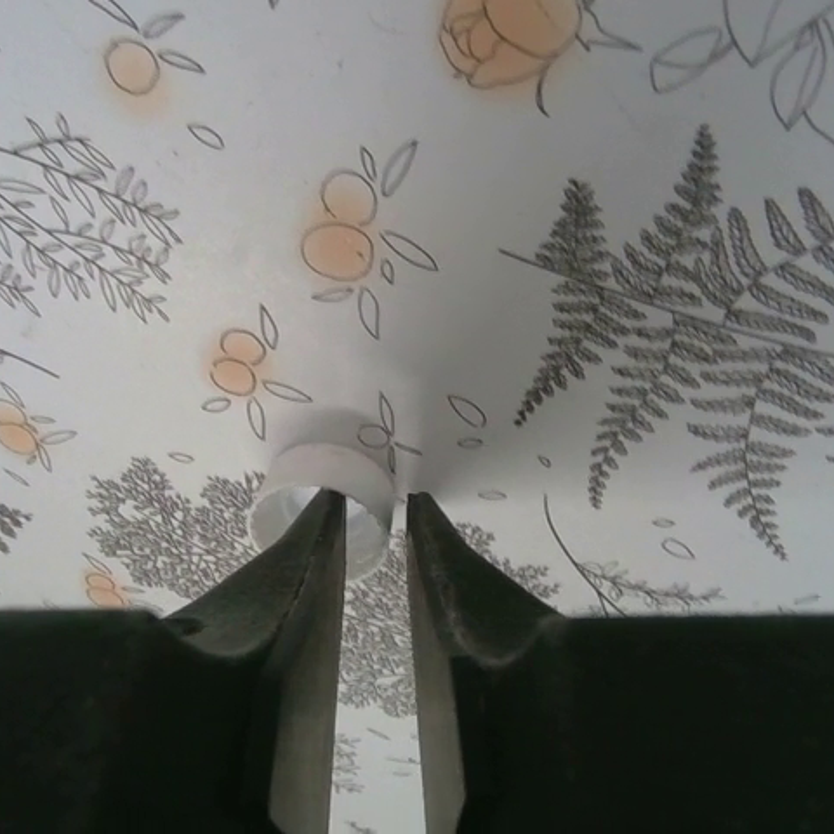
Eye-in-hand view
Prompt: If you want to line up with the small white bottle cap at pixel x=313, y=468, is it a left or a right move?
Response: Left!

